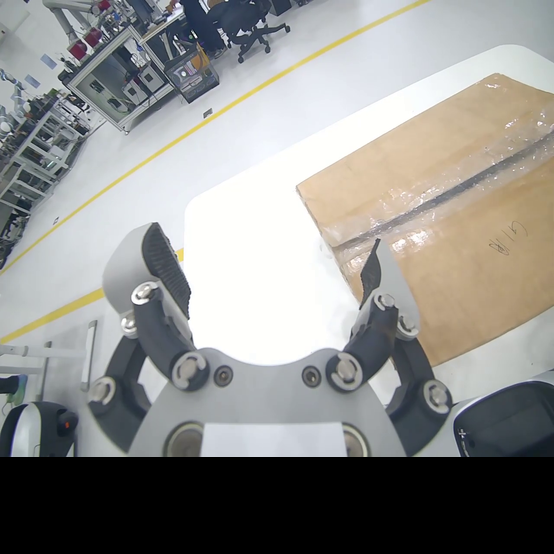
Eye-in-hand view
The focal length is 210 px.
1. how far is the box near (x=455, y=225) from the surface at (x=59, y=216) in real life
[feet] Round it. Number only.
14
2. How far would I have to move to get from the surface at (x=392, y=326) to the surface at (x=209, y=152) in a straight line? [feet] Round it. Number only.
7
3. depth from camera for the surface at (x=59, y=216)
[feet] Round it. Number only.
9
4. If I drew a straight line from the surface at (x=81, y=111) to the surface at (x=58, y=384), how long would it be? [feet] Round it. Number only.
19
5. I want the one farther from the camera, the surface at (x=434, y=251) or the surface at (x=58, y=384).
surface at (x=58, y=384)
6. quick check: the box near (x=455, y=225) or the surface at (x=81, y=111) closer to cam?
box near (x=455, y=225)
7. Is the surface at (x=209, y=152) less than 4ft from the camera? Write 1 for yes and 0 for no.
0
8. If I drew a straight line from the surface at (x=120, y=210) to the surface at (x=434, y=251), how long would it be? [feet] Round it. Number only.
8
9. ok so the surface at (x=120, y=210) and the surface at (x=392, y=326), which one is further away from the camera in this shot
surface at (x=120, y=210)
